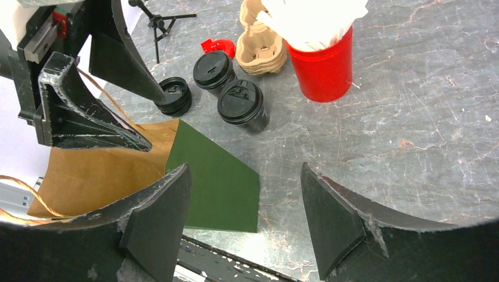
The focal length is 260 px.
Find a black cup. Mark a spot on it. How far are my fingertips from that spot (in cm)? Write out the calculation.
Where the fingertips would meet: pixel (245, 170), depth ≈ 15.0 cm
Black cup: pixel (241, 106), depth ≈ 45.9 cm
Forward = object depth - fingertip depth = 45.9 - 15.0 = 30.9 cm
Right of the fingertips ≈ -1.0 cm
Down from the fingertips ≈ -8.1 cm
Total distance = sqrt(forward^2 + right^2 + down^2) = sqrt(30.9^2 + (-1.0)^2 + (-8.1)^2) = 32.0 cm
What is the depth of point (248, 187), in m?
0.445
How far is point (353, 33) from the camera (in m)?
0.550
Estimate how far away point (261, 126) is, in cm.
52.0
